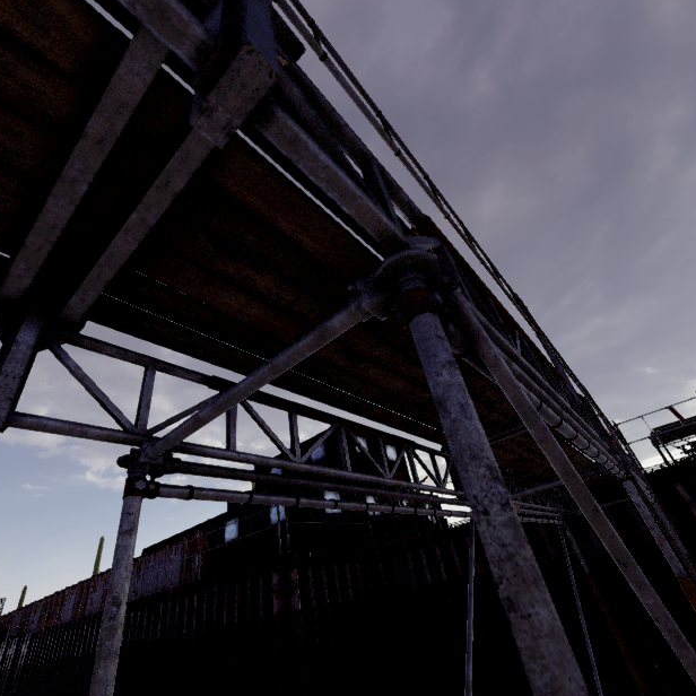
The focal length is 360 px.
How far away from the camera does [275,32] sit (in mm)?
931

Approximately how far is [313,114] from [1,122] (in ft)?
2.95

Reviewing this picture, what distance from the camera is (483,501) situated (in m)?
0.62

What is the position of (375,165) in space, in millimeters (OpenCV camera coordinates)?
(92, -595, 1185)

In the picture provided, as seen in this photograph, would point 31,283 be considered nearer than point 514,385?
No

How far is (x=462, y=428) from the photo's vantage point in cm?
69

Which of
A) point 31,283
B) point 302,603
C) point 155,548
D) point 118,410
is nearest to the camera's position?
point 31,283

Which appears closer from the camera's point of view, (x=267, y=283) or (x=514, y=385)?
(x=514, y=385)

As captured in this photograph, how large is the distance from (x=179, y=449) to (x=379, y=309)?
4.34ft

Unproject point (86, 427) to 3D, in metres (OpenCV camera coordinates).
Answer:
(-1.08, 0.33, 1.48)

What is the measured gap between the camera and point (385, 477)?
2.99 metres

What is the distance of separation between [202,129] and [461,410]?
2.24 feet

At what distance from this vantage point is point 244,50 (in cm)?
54

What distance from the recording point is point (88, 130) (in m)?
1.02

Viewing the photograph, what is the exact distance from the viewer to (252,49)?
54cm

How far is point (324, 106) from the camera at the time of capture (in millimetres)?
1032

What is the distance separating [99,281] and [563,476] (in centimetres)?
177

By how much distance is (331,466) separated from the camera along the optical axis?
50.7 feet

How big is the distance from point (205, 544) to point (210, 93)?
18.0 meters

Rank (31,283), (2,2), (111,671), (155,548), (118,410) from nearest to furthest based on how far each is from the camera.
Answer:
(2,2), (111,671), (31,283), (118,410), (155,548)

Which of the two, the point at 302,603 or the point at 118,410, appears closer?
the point at 118,410

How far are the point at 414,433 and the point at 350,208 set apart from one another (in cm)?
306

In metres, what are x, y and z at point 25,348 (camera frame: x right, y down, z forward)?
(-1.26, 0.00, 1.41)
